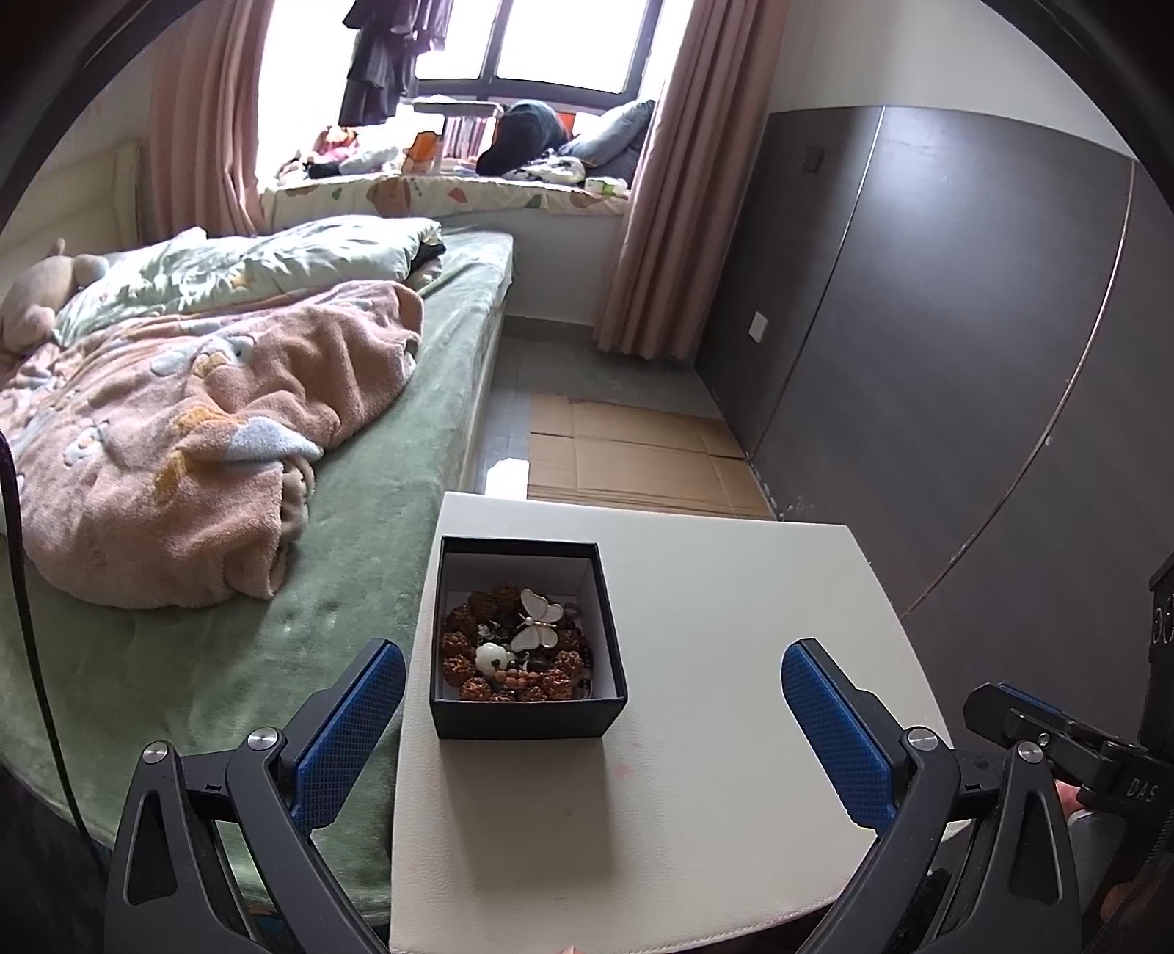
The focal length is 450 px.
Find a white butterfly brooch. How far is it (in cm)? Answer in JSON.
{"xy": [540, 621], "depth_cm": 27.8}
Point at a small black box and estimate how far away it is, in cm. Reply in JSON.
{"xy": [560, 571], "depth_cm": 31.6}
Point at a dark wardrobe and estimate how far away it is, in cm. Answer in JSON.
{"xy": [955, 385], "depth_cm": 59.8}
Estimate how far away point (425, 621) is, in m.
0.297
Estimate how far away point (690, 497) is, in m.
1.198
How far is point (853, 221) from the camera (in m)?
0.827
